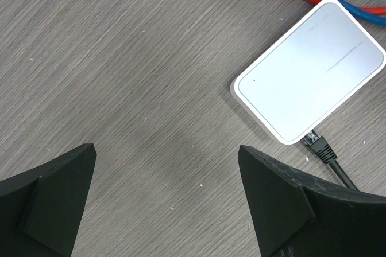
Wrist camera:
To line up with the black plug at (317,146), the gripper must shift right.
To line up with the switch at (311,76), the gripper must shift right.
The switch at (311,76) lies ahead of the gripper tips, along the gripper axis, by 6.5 cm.
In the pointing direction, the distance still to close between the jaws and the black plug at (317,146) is 2.9 cm.
